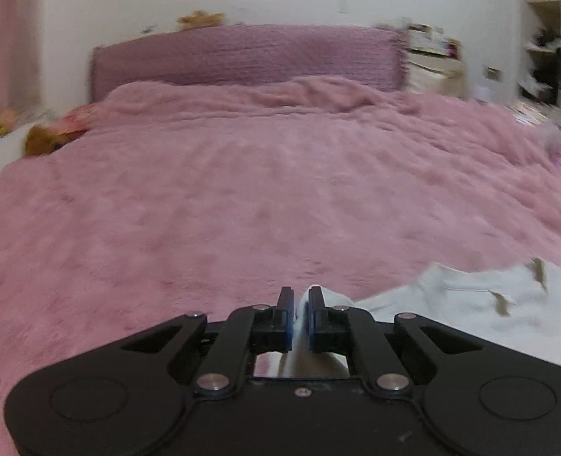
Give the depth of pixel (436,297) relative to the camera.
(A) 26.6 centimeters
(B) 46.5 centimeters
A
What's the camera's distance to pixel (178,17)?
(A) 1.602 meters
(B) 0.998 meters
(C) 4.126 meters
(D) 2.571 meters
A
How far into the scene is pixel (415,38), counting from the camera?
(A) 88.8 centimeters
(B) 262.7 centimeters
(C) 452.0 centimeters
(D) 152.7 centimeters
D
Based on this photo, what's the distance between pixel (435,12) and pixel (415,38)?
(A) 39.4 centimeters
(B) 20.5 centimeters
A
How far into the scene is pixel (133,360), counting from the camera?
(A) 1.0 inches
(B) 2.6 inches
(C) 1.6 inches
B
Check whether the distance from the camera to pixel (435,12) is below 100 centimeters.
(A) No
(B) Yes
A
